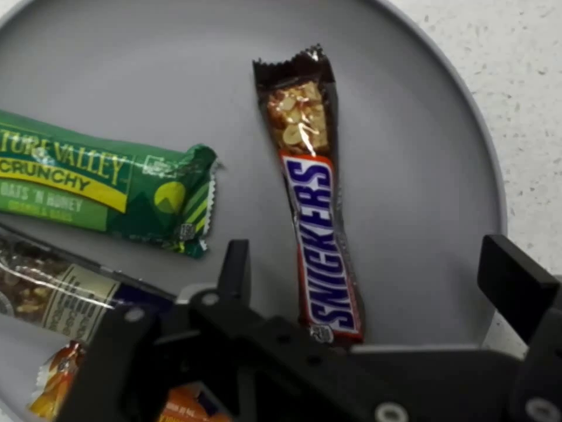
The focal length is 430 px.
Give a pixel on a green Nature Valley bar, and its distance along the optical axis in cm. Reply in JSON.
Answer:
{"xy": [52, 176], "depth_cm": 17.1}

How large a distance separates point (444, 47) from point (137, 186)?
14.5 cm

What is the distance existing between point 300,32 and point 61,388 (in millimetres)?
200

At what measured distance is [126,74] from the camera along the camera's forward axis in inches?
7.43

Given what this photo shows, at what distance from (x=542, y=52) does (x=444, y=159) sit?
0.06m

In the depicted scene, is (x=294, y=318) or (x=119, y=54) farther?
(x=294, y=318)

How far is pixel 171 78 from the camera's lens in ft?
0.62

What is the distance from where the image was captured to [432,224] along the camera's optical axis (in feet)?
0.67

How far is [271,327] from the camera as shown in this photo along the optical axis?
94mm

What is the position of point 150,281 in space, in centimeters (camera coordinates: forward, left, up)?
(21.4, 6.5, -3.5)

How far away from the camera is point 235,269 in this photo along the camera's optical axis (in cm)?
13.4

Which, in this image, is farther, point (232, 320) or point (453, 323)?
point (453, 323)

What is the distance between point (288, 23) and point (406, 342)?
16.3cm

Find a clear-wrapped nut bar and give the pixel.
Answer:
(23, 275)

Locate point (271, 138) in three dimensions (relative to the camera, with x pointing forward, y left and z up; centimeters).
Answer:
(19.5, 0.4, 3.3)

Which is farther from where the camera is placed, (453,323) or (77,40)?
(453,323)

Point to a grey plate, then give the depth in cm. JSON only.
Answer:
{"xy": [410, 135], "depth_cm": 19.3}

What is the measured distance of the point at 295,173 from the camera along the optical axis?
0.567 feet

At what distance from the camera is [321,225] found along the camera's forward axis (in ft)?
0.58

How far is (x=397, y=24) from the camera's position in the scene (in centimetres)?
17.3
